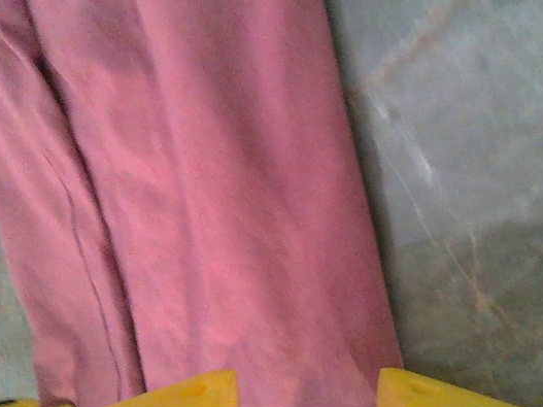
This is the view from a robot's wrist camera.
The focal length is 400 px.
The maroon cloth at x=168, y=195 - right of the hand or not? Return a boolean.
False
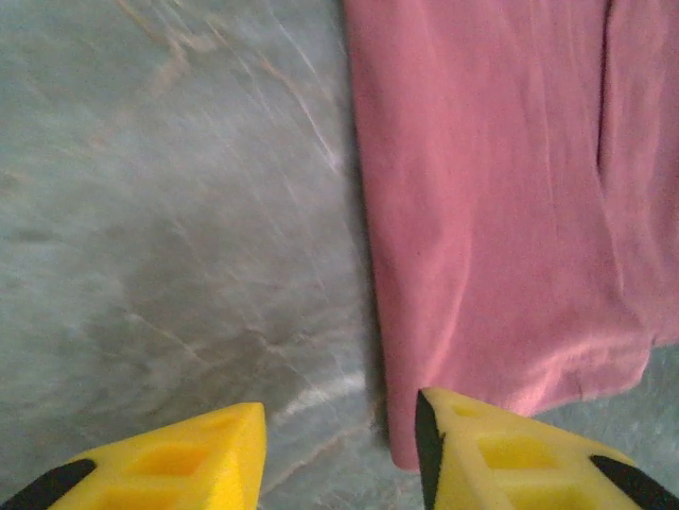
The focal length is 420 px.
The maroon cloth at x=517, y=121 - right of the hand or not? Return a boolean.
True
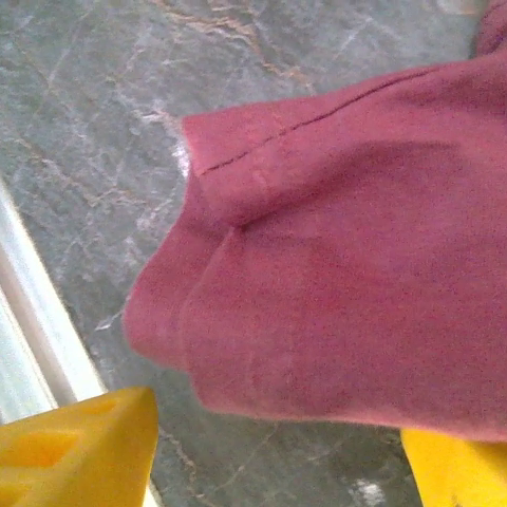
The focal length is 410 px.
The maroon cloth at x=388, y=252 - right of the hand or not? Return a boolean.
True
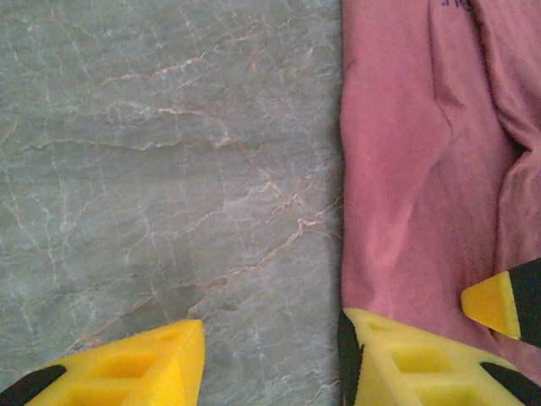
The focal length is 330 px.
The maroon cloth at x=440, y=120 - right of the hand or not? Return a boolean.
True
